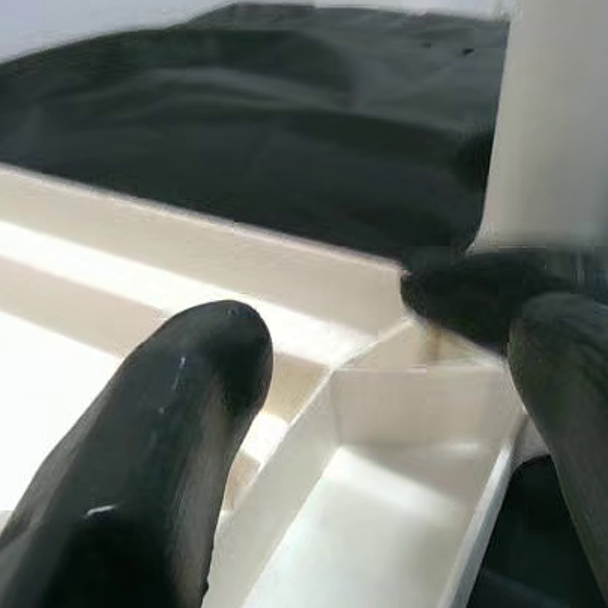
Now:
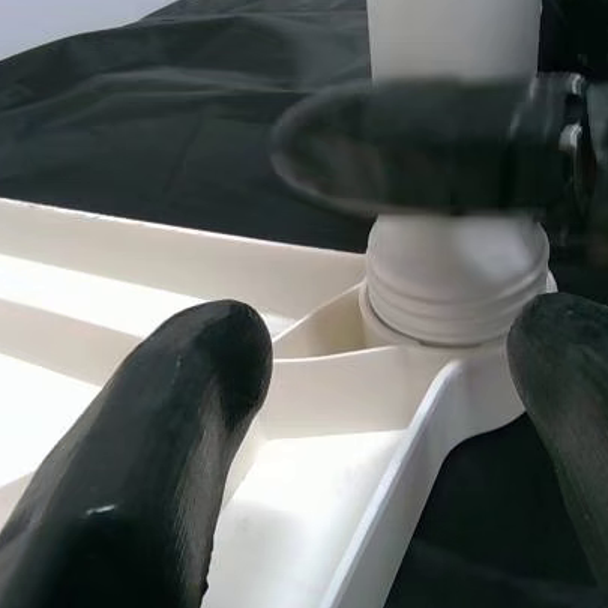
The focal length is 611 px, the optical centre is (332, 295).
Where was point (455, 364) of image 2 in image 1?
hidden
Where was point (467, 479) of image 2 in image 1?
[539, 502]
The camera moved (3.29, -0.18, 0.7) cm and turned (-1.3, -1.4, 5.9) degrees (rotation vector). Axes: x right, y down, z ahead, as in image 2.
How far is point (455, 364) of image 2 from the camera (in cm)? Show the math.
In image 1: hidden, so can't triangulate
Depth by eye ≈ 15.4 cm
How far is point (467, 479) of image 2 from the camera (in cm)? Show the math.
In image 1: (539, 502)
Lens distortion: small
With the camera's turn undone = (539, 502) rotated by (1.3, 1.4, -5.9) degrees = (574, 465)
Shift in x = 574 − 467 = 107 px
Pixels from centre = 574 − 332 = 242 px
Depth = (focal length × move right − pixels from centre × move ahead) ÷ shift = (611 × 3.29 − 242 × 0.7) ÷ 107 = (2010.19 − 169.4) ÷ 107 = 1840.79 ÷ 107 = 17.2 cm
